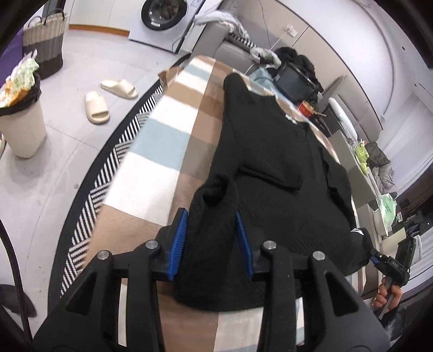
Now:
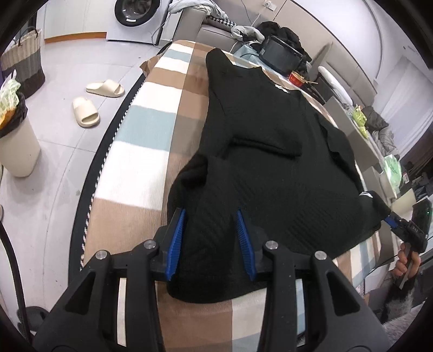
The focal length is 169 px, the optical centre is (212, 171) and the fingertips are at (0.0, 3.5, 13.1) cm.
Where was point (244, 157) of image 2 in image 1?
[250, 187]
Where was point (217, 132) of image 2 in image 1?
[228, 160]
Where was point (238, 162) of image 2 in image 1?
[244, 192]
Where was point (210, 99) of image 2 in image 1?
[224, 123]
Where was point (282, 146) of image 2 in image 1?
[284, 179]
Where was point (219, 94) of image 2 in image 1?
[233, 119]
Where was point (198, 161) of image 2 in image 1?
[215, 181]
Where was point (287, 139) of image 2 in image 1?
[290, 171]
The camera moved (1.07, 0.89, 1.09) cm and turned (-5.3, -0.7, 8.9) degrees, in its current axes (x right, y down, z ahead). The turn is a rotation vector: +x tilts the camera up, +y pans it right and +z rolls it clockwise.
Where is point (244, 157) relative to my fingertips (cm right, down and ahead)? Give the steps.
Match in image 1: (250, 187)
Lens distortion: small
Without the rotation = (250, 187) rotated by (5.3, 0.7, -8.9) degrees = (253, 165)
Shift in x = 253 - 244 = 9 px, too small to triangulate
Estimated depth ≈ 20.3 cm
Right of the camera = (x - centre x) · depth / focal length = (244 - 212) · 20.3 / 169 = 3.8 cm
Down from the camera = (y - centre y) · depth / focal length = (157 - 171) · 20.3 / 169 = -1.7 cm
Offset = (right, down, depth) - fingertips = (3.8, -1.7, 20.3) - (0.0, 3.5, 13.1) = (3.8, -5.2, 7.2) cm
Would closing now pinch that exact spot? no
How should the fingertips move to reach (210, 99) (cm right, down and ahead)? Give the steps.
Match in image 1: (224, 123)
Lens distortion: small
Without the rotation = (224, 123) rotated by (5.3, 0.7, -8.9) degrees = (217, 104)
Shift in x = 217 - 210 = 7 px, too small to triangulate
Estimated depth ≈ 22.9 cm
Right of the camera ≈ -0.2 cm
Down from the camera ≈ -10.3 cm
Offset = (right, down, depth) - fingertips = (-0.2, -10.3, 22.9) - (0.0, 3.5, 13.1) = (-0.2, -13.8, 9.8) cm
Would closing now pinch that exact spot? no
